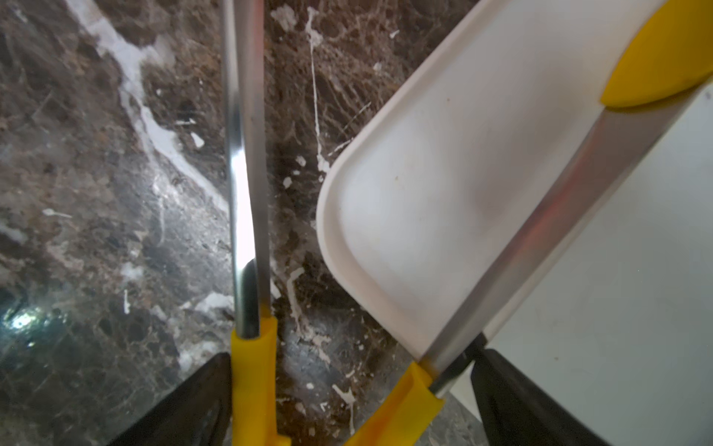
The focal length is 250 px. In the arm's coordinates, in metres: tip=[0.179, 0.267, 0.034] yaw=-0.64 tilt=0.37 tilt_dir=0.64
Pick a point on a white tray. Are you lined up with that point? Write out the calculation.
White tray: at (444, 174)
Going straight down, the gripper lands at: (351, 328)
Offset right in the image ≈ 0.041 m
Offset up in the image ≈ 0.068 m
Image right, in the arm's axes = (cos(yaw), sin(yaw)) = (cos(-0.64), sin(-0.64)) = (0.802, -0.597)
Image up, in the arm's axes = (-sin(yaw), cos(yaw)) = (0.597, 0.802)
Move = offset right × image right + offset up × image up = 0.041 × (0.802, -0.597) + 0.068 × (0.597, 0.802) = (0.073, 0.030) m
Target = tip + move = (0.179, 0.267) + (0.073, 0.030) = (0.252, 0.297) m
Distance to move = √(0.073² + 0.030²) = 0.079 m
Lined up (within 0.02 m)? 0.079 ≥ 0.02, so no
